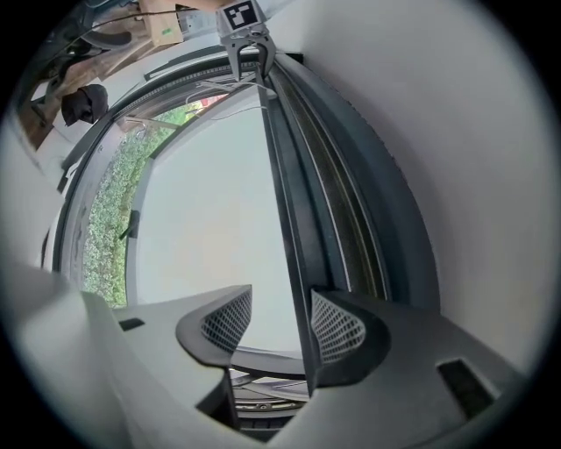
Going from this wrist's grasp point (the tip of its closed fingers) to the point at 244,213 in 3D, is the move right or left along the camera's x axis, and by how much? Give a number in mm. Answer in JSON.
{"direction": "left", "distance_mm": 69}

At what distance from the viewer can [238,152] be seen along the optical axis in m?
0.33

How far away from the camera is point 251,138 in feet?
1.09

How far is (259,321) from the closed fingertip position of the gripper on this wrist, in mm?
171

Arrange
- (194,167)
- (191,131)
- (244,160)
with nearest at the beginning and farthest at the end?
1. (244,160)
2. (194,167)
3. (191,131)

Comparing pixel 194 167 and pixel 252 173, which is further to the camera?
pixel 194 167

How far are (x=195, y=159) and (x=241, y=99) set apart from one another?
0.29 metres

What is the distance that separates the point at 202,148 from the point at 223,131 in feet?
0.31

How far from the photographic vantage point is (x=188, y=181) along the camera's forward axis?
1.197ft

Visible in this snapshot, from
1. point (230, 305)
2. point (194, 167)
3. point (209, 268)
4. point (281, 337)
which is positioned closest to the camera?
point (230, 305)

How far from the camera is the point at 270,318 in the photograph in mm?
206

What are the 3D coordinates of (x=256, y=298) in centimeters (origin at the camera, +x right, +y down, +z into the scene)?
(-4.5, 14.4, 22.3)

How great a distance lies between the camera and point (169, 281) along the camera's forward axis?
290 mm

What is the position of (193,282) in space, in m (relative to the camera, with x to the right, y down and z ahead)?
(-0.210, 0.149, 0.268)

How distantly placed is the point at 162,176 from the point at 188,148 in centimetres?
17.4

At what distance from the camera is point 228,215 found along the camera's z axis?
0.29 metres

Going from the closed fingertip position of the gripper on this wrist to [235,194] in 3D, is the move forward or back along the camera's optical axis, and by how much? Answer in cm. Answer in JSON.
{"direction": "forward", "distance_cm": 19.0}

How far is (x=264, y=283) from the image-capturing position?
226mm

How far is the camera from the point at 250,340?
0.20 m

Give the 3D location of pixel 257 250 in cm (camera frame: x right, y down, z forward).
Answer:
(-4.5, 5.6, 24.7)

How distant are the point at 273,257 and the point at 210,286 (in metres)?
0.16

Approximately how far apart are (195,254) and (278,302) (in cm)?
22.7

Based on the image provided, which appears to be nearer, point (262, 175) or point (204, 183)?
point (262, 175)

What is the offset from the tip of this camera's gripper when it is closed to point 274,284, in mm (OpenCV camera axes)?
(-3, 60, 115)

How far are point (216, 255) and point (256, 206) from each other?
0.14 meters

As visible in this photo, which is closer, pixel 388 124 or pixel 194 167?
pixel 388 124

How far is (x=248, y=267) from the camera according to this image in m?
0.24
